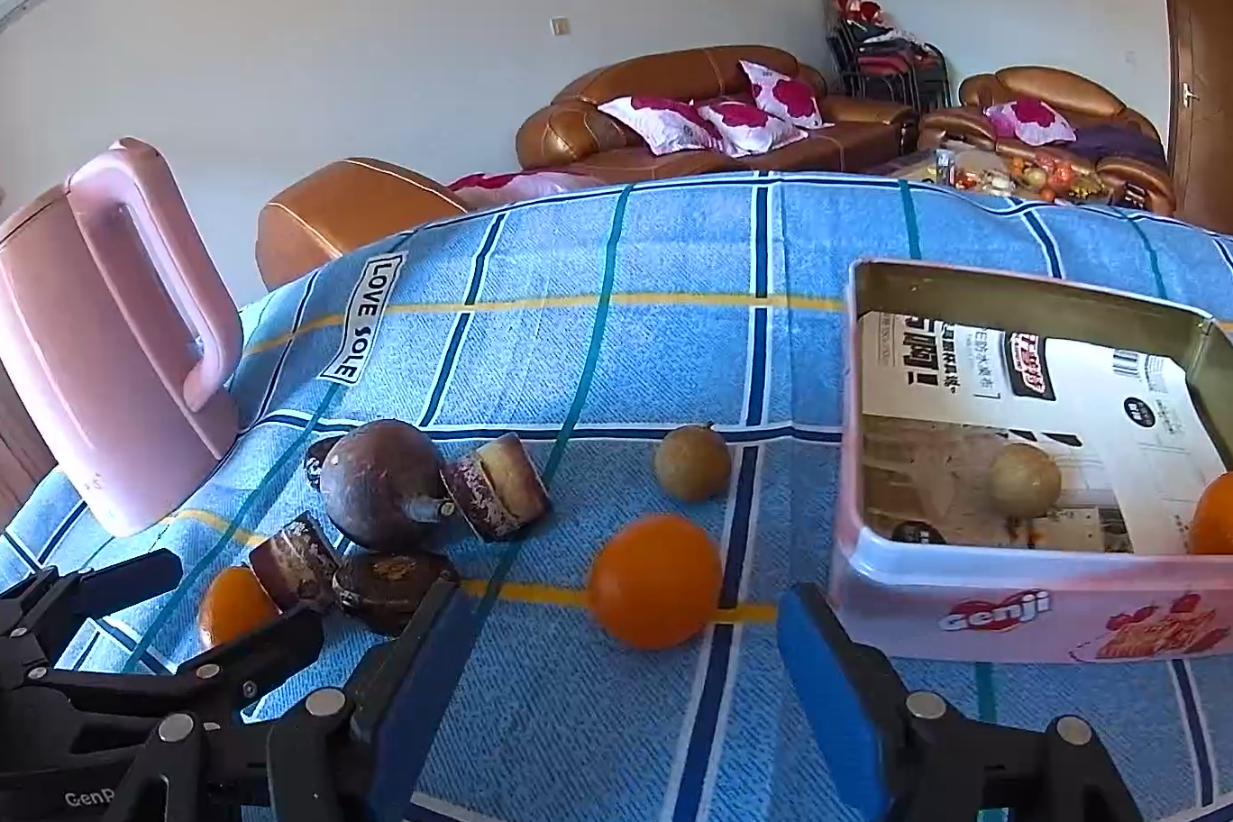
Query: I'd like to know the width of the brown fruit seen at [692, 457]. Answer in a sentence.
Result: To fit around the brown fruit seen at [692, 457], the fingers should spread 2.6 cm.
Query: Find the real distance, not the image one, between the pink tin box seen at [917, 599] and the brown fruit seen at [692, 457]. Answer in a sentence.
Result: distance from the pink tin box seen at [917, 599] to the brown fruit seen at [692, 457] is roughly 9.1 cm
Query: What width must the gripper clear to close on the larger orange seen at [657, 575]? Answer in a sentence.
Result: For the larger orange seen at [657, 575], the width is 3.6 cm.
